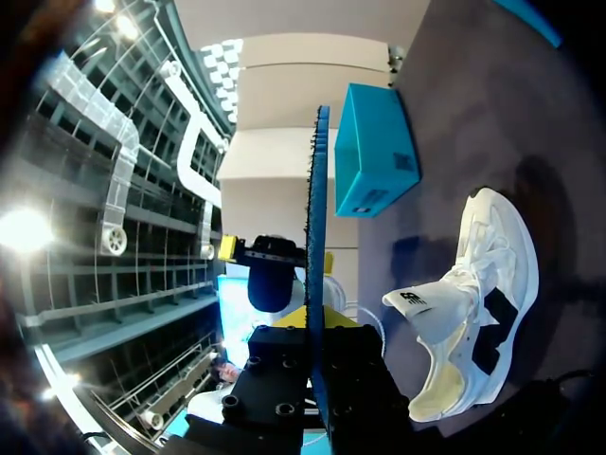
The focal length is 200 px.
> Estimate depth: pixel (178, 258).
a) 0.52 m
b) 5.32 m
c) 1.13 m
d) 2.45 m
b
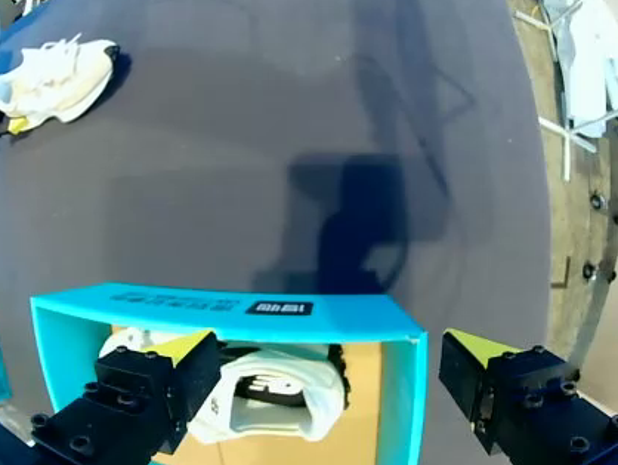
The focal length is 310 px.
> Estimate depth: pixel (124, 370).
a) 0.07 m
b) 0.04 m
a
